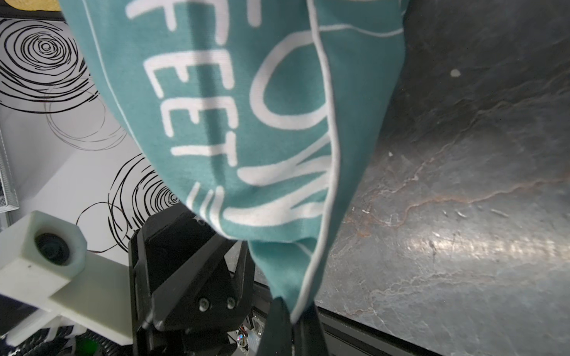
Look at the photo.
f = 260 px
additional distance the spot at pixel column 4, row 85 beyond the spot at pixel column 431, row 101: 21 in
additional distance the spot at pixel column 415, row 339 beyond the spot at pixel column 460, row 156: 2 in
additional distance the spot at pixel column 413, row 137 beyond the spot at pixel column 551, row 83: 2 in
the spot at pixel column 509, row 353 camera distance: 5 in
